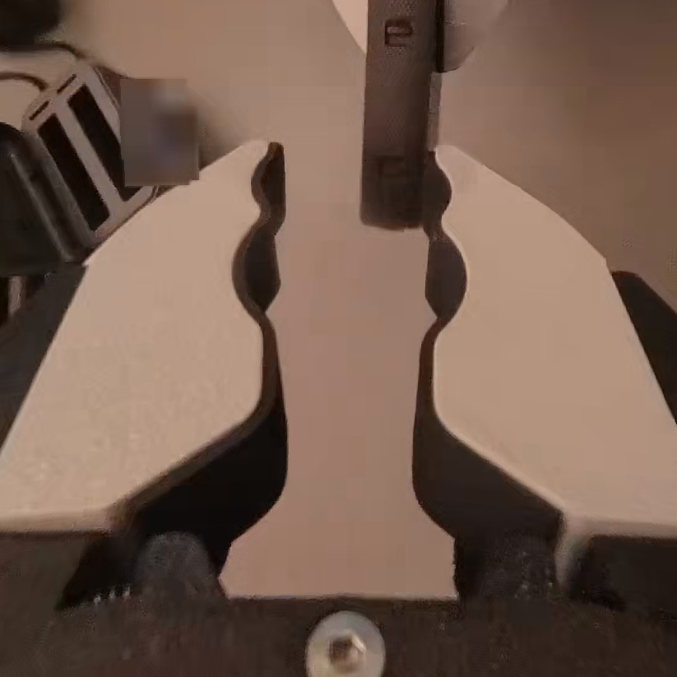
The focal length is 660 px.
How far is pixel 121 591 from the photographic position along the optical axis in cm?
7.3

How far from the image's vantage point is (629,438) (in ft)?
0.241

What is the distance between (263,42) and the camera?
0.285m

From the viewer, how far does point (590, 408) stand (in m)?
0.076

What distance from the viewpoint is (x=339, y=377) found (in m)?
0.287

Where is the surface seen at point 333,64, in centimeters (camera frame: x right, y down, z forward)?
(-0.2, -12.3, 27.3)

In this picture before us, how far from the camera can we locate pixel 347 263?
0.280 metres

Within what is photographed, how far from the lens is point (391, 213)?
0.146m

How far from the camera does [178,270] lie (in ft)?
0.303

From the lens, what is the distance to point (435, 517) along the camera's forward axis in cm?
8.2
